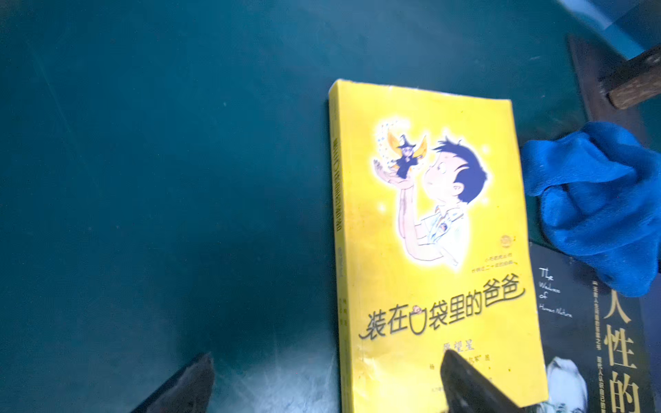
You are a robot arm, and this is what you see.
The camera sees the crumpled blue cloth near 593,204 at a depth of 19.3cm.
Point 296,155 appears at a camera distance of 14.9cm.
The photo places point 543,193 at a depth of 20.2cm.
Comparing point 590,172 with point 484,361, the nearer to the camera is point 484,361.
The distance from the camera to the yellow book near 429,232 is 14.8cm.
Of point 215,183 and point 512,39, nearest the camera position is point 215,183.
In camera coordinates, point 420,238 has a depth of 14.5cm.
